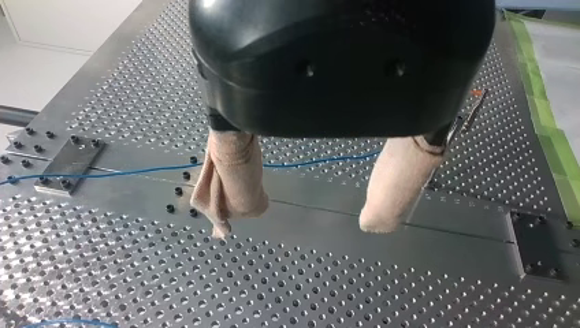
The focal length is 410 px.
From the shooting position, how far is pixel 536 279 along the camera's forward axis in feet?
1.660

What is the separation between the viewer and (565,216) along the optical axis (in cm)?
58.0

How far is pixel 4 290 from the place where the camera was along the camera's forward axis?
0.442m

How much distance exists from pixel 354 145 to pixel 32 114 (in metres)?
0.519

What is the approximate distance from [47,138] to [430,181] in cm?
55.2

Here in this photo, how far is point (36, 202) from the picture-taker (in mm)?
522

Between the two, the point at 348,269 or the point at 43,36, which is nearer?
the point at 348,269

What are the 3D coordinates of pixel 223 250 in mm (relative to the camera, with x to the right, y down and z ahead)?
(-85, 89, 497)

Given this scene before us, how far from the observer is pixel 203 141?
0.622 metres

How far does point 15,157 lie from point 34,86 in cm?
144.7

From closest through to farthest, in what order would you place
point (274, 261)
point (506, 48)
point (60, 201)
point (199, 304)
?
point (199, 304) → point (274, 261) → point (60, 201) → point (506, 48)

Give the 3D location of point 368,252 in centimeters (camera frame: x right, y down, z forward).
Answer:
(9.1, 9.3, 51.3)

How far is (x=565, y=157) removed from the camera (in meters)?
0.665

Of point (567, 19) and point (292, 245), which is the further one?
point (567, 19)

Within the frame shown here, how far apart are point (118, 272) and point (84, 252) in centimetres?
5.1

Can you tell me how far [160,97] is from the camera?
0.684 meters

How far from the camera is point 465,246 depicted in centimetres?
53.1

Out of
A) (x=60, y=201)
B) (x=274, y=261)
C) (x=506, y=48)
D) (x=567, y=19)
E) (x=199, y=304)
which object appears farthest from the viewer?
(x=567, y=19)

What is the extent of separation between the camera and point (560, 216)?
579 millimetres

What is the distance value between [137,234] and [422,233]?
0.357 meters

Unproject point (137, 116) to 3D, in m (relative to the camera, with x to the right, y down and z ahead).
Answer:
(-0.244, -0.093, 0.648)

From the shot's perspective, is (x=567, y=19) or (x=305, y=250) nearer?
(x=305, y=250)

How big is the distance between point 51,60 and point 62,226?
173.0cm
